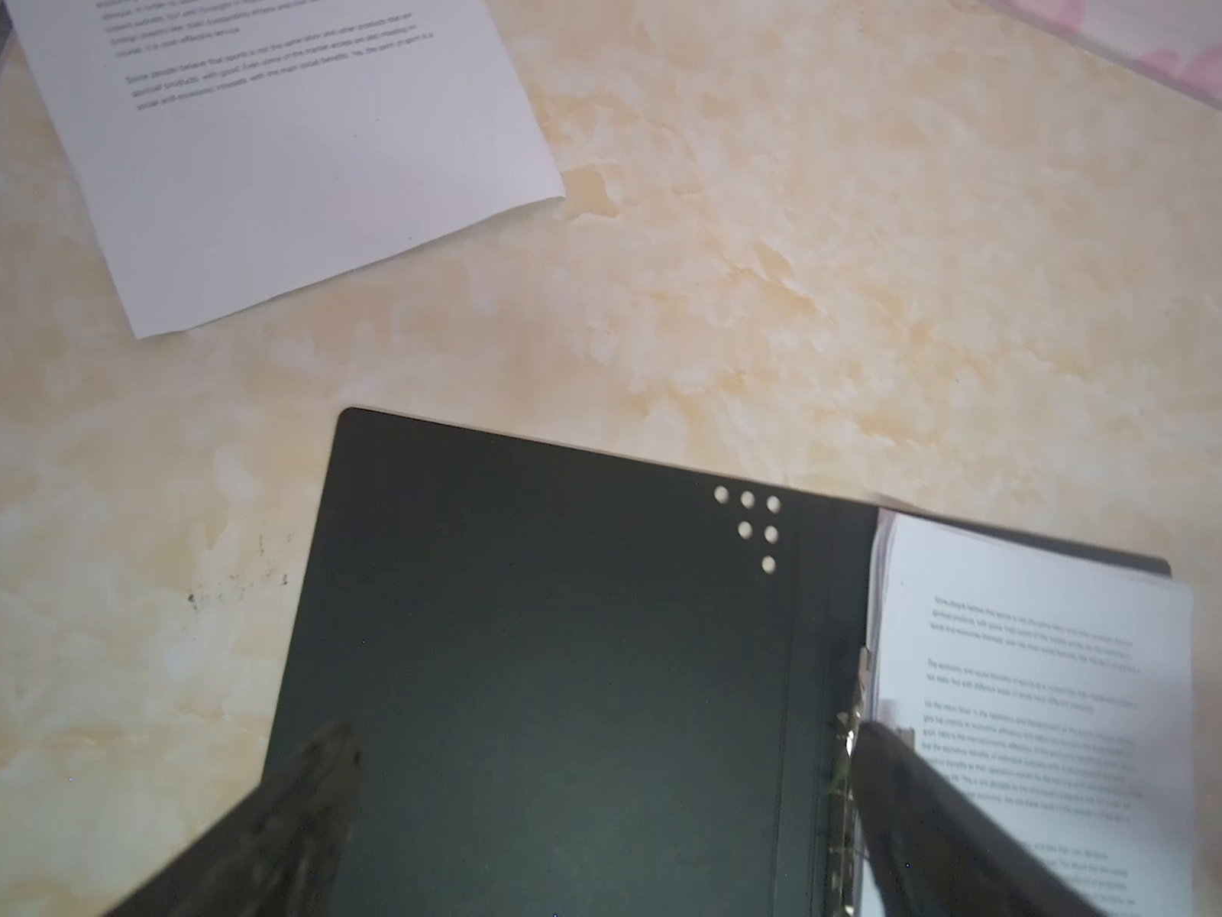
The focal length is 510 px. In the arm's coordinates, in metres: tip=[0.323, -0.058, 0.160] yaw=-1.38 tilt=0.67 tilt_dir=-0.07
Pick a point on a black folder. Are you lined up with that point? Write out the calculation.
Black folder: at (586, 666)
Going straight down, the gripper lands at: (532, 635)
Gap right in the image ≈ 0.025 m
Gap up in the image ≈ -0.014 m
Image right, in the arm's axes = (cos(yaw), sin(yaw)) = (cos(-1.38), sin(-1.38)) = (0.190, -0.982)
Image up, in the arm's axes = (-sin(yaw), cos(yaw)) = (0.982, 0.190)
Move = gap right · image right + gap up · image up = 0.025 · (0.190, -0.982) + (-0.014) · (0.982, 0.190) = (-0.009, -0.027) m
New position = tip + move = (0.323, -0.058) + (-0.009, -0.027) = (0.314, -0.085) m
Length of the move = √((-0.009)² + (-0.027)²) = 0.028 m
Lined up (within 0.02 m)? 0.028 ≥ 0.02, so no
